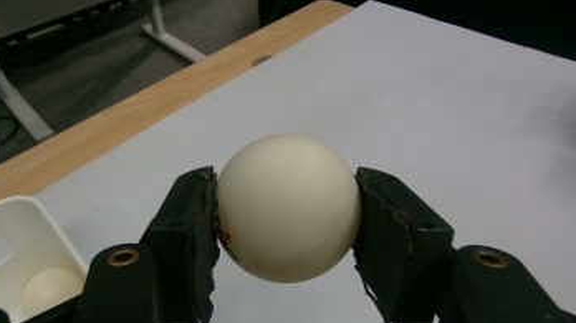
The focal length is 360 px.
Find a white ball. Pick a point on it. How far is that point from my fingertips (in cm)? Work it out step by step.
Where the fingertips would meet: at (284, 206), depth ≈ 11.2 cm
White ball: at (288, 201), depth ≈ 9.0 cm
Forward = object depth - fingertip depth = 9.0 - 11.2 = -2.2 cm
Right of the fingertips ≈ -0.1 cm
Down from the fingertips ≈ -0.3 cm
Distance = √(forward² + right² + down²) = √((-2.2)² + (-0.1)² + (-0.3)²) = 2.2 cm
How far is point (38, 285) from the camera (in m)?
0.245
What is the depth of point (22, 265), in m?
0.252
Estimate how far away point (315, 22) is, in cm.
61.5
